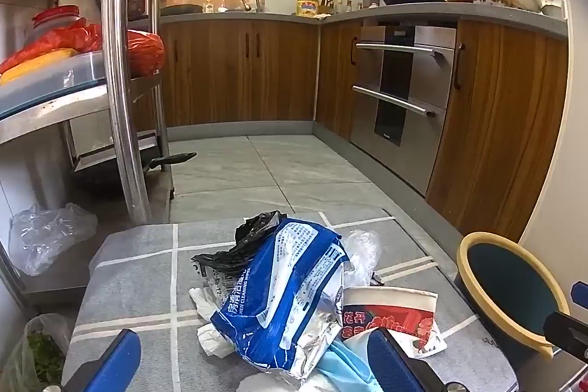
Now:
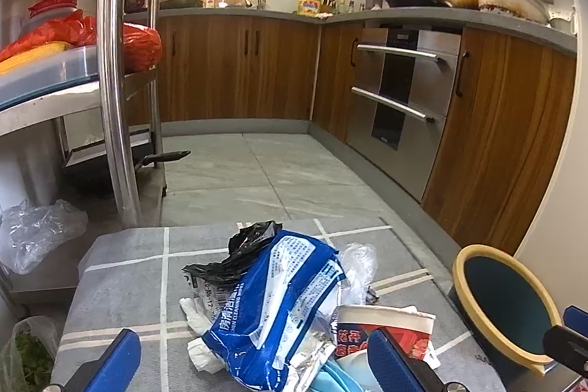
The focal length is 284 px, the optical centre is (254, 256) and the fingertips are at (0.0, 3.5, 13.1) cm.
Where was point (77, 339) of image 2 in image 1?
[90, 330]
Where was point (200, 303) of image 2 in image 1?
[209, 292]
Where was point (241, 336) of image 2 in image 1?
[249, 317]
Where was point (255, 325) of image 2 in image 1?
[262, 307]
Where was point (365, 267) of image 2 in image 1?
[368, 252]
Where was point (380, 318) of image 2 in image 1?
[384, 298]
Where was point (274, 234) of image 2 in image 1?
[278, 222]
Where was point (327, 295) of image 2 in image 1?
[331, 276]
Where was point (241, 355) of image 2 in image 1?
[249, 335]
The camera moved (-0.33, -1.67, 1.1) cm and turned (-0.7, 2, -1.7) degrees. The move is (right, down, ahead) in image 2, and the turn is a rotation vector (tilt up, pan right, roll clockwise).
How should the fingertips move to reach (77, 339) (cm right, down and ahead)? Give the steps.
Same point in image 1: (90, 330)
Lens distortion: too large to triangulate
Depth by eye ≈ 26.3 cm
Right of the camera ≈ -19.7 cm
Down from the camera ≈ 9.3 cm
Offset = (right, down, depth) - fingertips = (-19.7, 9.3, 26.3) - (0.0, 3.5, 13.1) = (-19.7, 5.8, 13.2) cm
If I closed now, would that point be between the fingertips? no
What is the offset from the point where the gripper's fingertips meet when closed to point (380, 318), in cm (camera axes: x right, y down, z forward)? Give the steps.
Same point in image 1: (384, 298)
Lens distortion: too large to triangulate
Depth by eye ≈ 23.6 cm
Right of the camera ≈ 11.5 cm
Down from the camera ≈ 5.7 cm
Offset = (right, down, depth) - fingertips = (11.5, 5.7, 23.6) - (0.0, 3.5, 13.1) = (11.5, 2.2, 10.5) cm
If I closed now, would that point be between the fingertips? no
